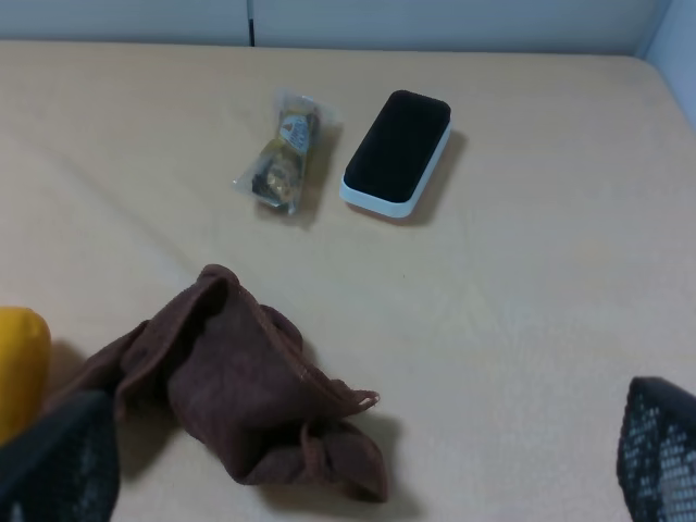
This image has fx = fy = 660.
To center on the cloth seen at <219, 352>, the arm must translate left.
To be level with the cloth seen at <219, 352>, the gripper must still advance 0.22 metres.
